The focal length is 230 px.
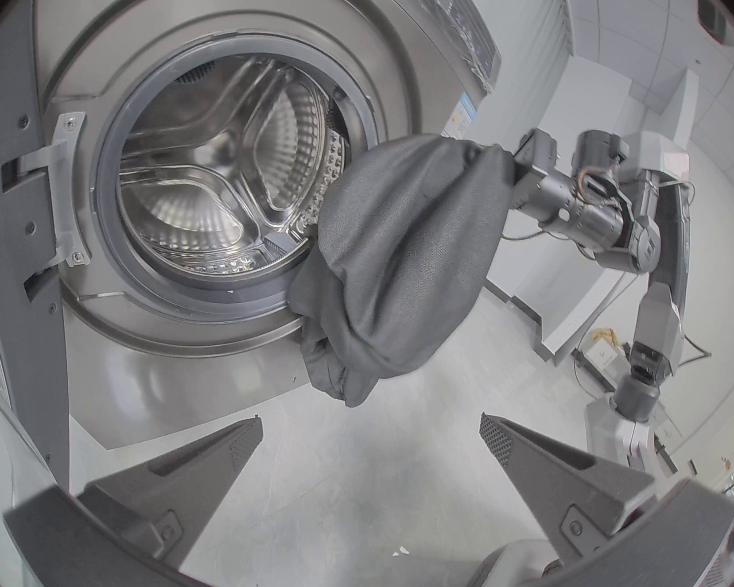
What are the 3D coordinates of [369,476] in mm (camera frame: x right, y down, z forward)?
(5, 417, 434)

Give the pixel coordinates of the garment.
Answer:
[397, 258]

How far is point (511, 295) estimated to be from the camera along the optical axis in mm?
2131

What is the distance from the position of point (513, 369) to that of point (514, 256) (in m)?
1.31

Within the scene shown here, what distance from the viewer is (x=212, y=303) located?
0.829ft

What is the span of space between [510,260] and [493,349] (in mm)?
1204

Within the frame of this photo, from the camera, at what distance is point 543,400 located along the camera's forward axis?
1.00 metres

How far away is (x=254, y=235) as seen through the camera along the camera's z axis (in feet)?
1.74

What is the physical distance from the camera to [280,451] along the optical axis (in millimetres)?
408

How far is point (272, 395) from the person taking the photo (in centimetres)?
47.3

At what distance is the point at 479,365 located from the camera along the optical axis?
1026mm

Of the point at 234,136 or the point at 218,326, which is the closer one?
the point at 218,326

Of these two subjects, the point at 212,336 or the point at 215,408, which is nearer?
the point at 212,336

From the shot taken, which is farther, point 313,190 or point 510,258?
point 510,258

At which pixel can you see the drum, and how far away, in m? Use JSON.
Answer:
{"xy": [224, 165], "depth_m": 0.382}

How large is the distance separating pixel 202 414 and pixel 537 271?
8.671ft

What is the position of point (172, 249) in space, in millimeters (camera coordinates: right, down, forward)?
(-394, -94, 379)

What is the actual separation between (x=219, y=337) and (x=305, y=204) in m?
0.41

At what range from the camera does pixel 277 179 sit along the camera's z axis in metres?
0.49
